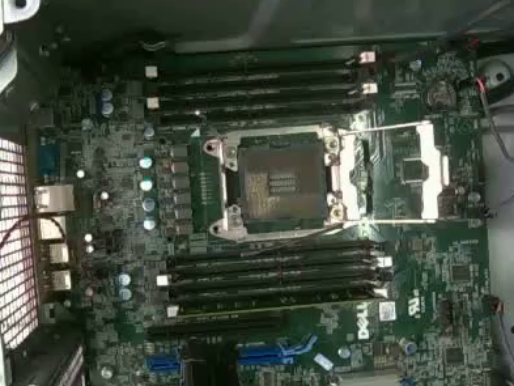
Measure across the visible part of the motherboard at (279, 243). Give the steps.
True size ≈ 30.7 cm
Endpoints: (41, 243), (485, 243)
Apparent size = 485 - 41 = 444 px
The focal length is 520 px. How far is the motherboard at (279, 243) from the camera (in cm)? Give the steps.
Distance = focal length · true size / apparent size = 520 · 30.7 / 444 = 36.0 cm
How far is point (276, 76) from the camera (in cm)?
35.2
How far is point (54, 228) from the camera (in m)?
0.33
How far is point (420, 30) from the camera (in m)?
0.33
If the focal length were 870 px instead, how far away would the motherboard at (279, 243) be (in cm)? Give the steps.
Distance = focal length · true size / apparent size = 870 · 30.7 / 444 = 60.2 cm
